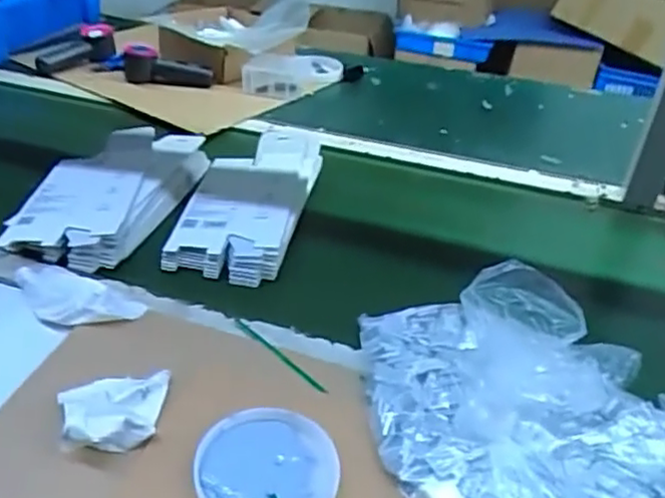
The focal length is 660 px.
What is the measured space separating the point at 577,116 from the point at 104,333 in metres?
0.910

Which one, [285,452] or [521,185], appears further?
[521,185]

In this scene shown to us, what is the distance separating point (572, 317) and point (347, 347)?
0.214 m

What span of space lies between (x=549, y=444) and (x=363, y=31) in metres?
2.523

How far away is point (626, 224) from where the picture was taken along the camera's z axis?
899 millimetres

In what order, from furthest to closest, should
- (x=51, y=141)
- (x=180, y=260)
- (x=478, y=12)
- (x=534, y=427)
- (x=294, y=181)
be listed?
1. (x=478, y=12)
2. (x=51, y=141)
3. (x=294, y=181)
4. (x=180, y=260)
5. (x=534, y=427)

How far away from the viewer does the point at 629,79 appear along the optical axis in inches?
99.19

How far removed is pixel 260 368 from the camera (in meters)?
0.576

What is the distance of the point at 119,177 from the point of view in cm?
76.2

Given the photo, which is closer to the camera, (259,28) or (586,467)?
(586,467)

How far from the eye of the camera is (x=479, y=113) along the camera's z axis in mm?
1091

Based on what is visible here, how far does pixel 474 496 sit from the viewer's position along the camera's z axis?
46.2 centimetres

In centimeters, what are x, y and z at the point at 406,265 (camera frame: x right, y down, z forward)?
(8.5, 1.7, 77.3)

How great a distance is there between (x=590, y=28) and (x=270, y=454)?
8.016 feet

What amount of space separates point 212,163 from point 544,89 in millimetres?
658

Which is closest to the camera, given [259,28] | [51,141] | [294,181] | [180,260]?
[180,260]

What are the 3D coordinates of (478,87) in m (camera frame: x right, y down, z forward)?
(0.259, -0.288, 1.176)

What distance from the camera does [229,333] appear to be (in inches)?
24.16

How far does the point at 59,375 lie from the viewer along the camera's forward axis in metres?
0.554

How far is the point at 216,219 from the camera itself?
28.85 inches

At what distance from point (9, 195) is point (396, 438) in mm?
601

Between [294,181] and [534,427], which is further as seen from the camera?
[294,181]

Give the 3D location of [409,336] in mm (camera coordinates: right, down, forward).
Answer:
(68, 77, 599)
